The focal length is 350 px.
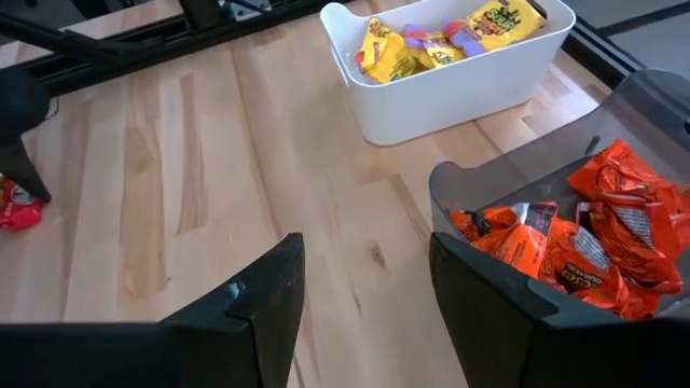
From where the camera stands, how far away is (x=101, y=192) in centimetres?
35.8

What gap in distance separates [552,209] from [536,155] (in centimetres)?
6.2

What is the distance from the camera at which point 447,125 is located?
1.099ft

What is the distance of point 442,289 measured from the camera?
97 mm

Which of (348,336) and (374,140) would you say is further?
(374,140)

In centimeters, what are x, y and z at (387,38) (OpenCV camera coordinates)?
(4.6, -15.6, 35.7)

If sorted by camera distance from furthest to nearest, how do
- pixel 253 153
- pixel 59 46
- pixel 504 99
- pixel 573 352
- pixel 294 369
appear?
pixel 59 46 > pixel 253 153 > pixel 504 99 > pixel 294 369 > pixel 573 352

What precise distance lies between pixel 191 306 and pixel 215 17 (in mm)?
489

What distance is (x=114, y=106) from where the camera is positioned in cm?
43.5

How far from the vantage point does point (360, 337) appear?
0.247 metres

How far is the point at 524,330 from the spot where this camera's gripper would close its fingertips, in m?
0.052

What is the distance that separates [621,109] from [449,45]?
15.9 centimetres

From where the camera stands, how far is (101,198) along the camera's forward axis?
0.352 meters

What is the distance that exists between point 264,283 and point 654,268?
24.8 centimetres

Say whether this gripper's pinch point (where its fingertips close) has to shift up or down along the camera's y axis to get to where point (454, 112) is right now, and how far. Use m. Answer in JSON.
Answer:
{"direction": "up", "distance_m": 0.090}

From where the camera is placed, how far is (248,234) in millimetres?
306

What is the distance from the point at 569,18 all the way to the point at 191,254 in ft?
1.222

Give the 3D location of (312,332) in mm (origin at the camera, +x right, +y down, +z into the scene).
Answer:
(-22, 102, 254)

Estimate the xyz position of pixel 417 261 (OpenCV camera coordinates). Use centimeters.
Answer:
(5.8, 5.4, 27.2)

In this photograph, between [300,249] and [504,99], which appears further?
[504,99]

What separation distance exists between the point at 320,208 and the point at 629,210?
8.69 inches

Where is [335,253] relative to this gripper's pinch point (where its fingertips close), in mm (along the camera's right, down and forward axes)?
(-16, 32, 176)

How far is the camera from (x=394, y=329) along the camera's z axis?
247 millimetres

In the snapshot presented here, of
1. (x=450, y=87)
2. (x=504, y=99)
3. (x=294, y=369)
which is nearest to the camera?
(x=294, y=369)

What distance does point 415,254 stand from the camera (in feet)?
0.903

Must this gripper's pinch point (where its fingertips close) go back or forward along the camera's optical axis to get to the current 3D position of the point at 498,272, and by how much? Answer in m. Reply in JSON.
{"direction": "back", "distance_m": 0.030}

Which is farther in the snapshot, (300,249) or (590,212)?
(590,212)
